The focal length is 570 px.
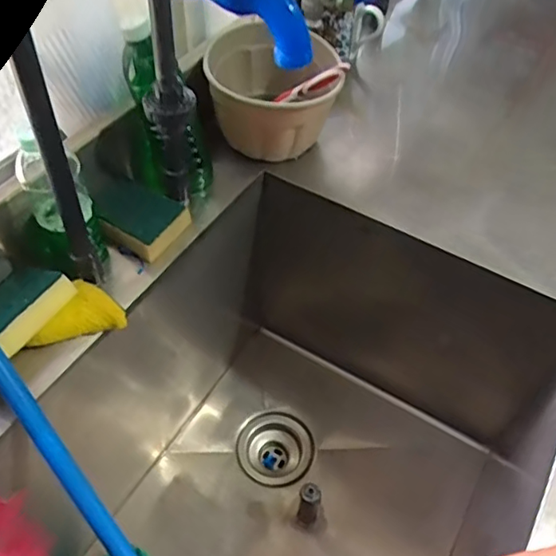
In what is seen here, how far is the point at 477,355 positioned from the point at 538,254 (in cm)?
16.0

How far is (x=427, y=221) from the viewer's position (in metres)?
0.675

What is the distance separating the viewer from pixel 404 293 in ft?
2.513

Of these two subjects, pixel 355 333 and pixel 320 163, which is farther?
pixel 355 333

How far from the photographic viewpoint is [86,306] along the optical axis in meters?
0.557

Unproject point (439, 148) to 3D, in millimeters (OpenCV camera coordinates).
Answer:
(205, -164, 729)

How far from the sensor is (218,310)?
37.49 inches

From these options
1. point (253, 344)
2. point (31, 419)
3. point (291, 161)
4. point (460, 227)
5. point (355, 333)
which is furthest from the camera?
point (253, 344)

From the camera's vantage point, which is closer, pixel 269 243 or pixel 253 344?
pixel 269 243

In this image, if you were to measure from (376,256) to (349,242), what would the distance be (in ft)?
0.125

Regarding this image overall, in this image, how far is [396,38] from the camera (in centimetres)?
116.7

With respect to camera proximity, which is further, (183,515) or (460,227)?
(183,515)

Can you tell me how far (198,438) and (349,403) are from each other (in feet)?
0.829

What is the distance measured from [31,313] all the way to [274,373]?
0.513 m

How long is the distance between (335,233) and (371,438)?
388mm

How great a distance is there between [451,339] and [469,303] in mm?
87

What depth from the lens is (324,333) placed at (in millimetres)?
907

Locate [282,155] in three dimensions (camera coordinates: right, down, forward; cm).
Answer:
(0.6, -15.7, 73.1)

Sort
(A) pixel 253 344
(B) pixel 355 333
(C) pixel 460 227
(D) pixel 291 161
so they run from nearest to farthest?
(C) pixel 460 227
(D) pixel 291 161
(B) pixel 355 333
(A) pixel 253 344

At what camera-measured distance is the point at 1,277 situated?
0.575m

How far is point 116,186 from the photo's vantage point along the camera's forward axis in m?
0.650

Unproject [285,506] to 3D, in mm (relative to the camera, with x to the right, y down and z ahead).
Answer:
(10, 325, 811)

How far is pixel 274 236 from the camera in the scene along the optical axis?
2.638 feet
